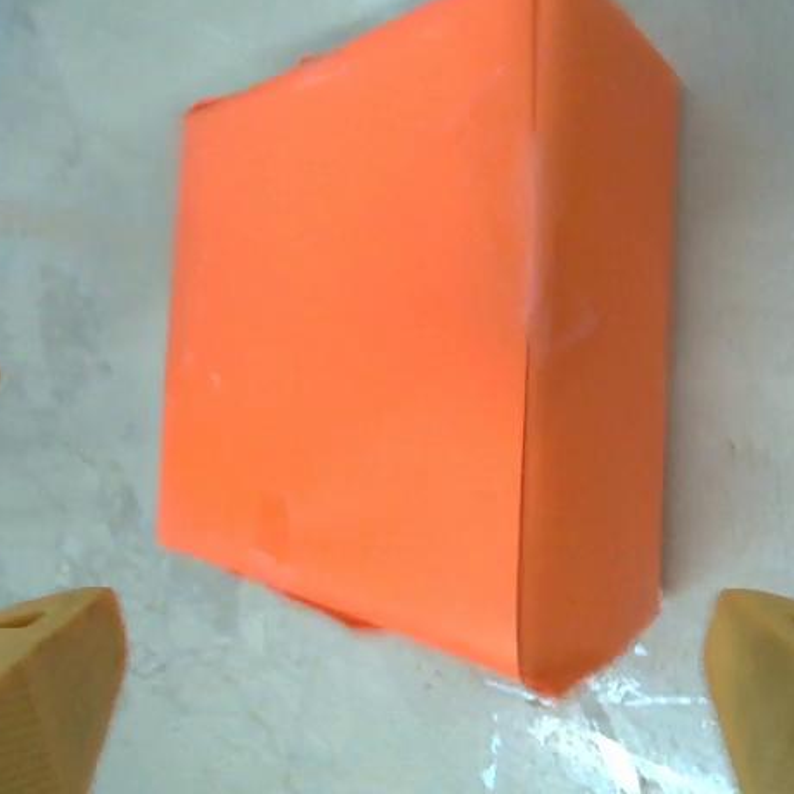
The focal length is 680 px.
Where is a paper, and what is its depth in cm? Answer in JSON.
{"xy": [380, 363], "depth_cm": 16.0}
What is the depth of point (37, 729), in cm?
7.6
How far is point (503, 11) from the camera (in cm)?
14.0
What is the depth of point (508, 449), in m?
0.136
